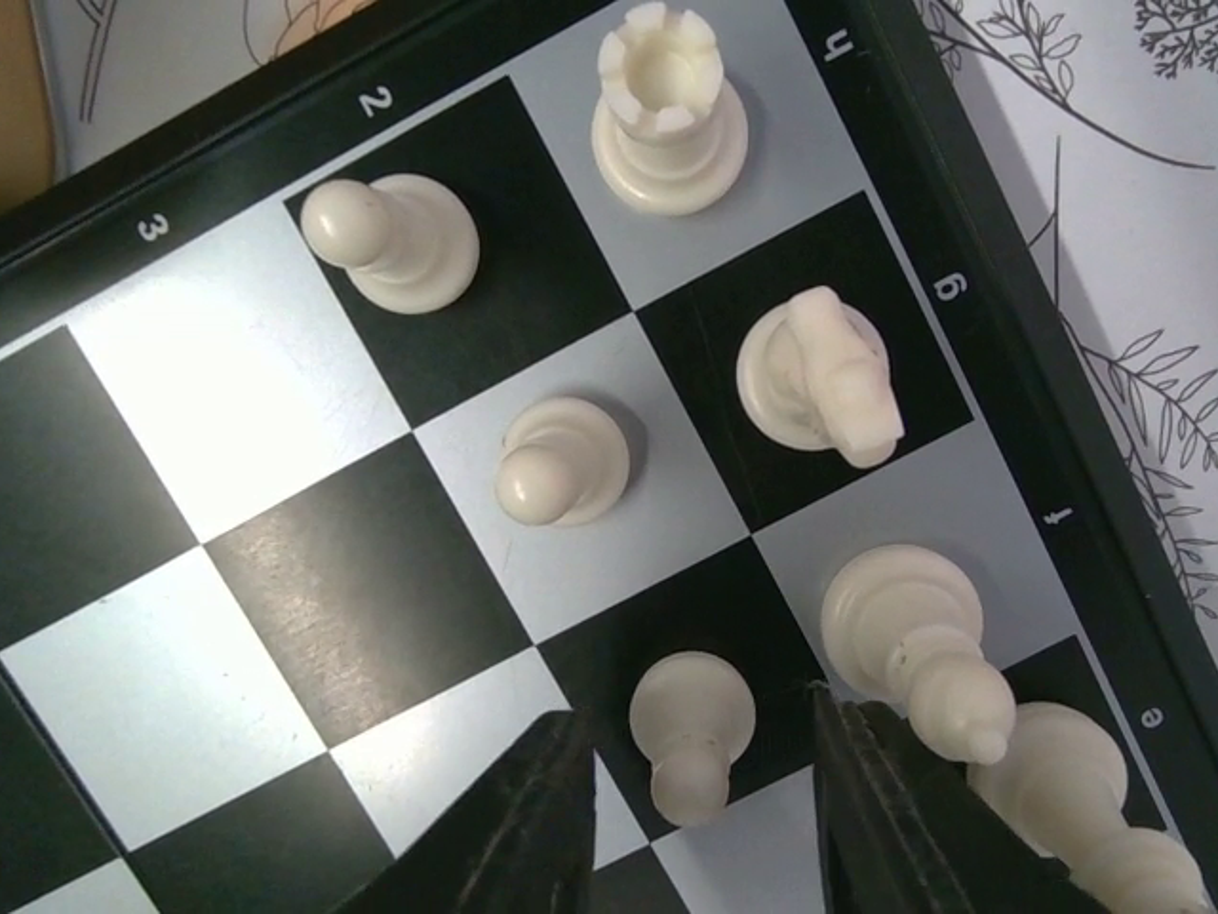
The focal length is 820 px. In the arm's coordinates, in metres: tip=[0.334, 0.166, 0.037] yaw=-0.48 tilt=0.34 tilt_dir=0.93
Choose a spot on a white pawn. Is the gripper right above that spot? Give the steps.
White pawn: pixel (691, 720)
Where the gripper would land: (722, 754)
Gap right in the picture ≈ -0.004 m
Gap up in the picture ≈ 0.001 m
Picture right, in the arm's axes = (cos(yaw), sin(yaw)) = (cos(-0.48), sin(-0.48)) = (0.887, -0.462)
Picture up, in the arm's axes = (-sin(yaw), cos(yaw)) = (0.462, 0.887)
Move = gap right · picture right + gap up · picture up = -0.004 · (0.887, -0.462) + 0.001 · (0.462, 0.887) = (-0.003, 0.003) m
Goal = tip + move = (0.334, 0.166) + (-0.003, 0.003) = (0.331, 0.169) m
Distance to move = √((-0.003)² + 0.003²) = 0.004 m
Lined up (within 0.02 m)? 0.004 < 0.02, so yes
